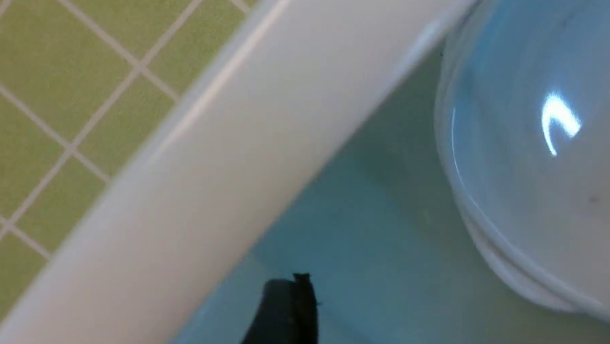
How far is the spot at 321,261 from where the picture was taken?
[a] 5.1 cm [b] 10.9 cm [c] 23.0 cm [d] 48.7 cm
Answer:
[c] 23.0 cm
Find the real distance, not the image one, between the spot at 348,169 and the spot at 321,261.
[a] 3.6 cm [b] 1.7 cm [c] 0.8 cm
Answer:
[a] 3.6 cm
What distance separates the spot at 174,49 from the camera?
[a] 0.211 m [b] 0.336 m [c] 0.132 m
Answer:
[a] 0.211 m
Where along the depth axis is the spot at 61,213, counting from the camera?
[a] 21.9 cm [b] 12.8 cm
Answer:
[a] 21.9 cm
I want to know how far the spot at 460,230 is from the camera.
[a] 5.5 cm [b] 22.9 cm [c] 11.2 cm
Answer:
[b] 22.9 cm
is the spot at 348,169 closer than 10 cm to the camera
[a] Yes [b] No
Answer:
[b] No
